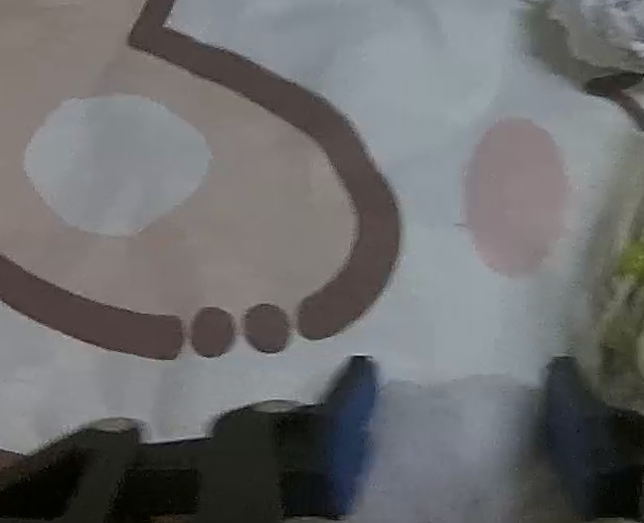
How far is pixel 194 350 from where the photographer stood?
189mm

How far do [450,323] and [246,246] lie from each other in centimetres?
5.6

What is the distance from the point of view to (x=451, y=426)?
17.5 centimetres

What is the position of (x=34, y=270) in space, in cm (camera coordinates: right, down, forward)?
(-8.3, 0.4, 20.5)

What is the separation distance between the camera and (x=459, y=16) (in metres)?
0.220

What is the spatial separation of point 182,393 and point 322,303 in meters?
0.042

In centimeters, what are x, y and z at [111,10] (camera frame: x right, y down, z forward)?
(-7.4, -8.3, 23.9)

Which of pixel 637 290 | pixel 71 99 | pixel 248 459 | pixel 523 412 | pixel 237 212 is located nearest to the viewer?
pixel 248 459

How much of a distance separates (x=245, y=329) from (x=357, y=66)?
3.35 inches

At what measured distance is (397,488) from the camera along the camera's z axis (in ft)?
0.563

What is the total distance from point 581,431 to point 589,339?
6.7cm

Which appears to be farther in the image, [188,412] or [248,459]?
[188,412]

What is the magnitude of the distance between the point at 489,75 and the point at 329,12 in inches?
2.16

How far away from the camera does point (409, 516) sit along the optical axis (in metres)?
0.168

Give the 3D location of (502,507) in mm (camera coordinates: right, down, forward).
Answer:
(40, 58, 166)

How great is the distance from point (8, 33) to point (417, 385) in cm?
18.1

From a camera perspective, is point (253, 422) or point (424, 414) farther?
point (424, 414)

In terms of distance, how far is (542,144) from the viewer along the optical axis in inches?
7.93

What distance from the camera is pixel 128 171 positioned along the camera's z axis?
0.213 metres

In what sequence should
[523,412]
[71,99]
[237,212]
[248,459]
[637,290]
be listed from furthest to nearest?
[71,99] > [237,212] > [523,412] > [637,290] > [248,459]

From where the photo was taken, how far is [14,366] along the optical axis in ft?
0.638

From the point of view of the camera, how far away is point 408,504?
0.557ft

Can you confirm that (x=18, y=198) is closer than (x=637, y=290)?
No
